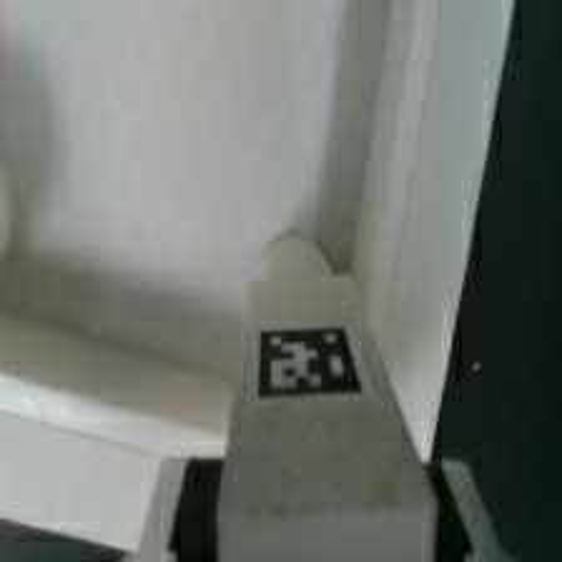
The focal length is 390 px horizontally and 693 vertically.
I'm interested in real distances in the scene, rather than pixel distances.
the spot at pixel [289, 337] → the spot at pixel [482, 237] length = 9.5 cm
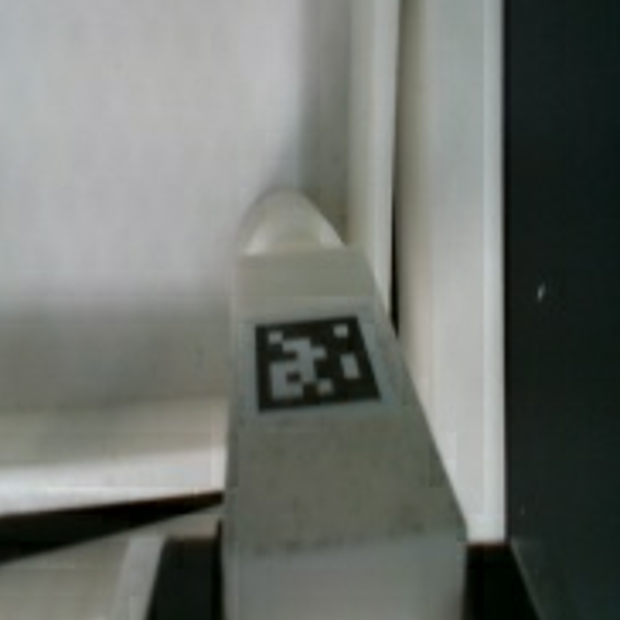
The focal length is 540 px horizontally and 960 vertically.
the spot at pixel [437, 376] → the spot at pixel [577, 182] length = 6.9 cm
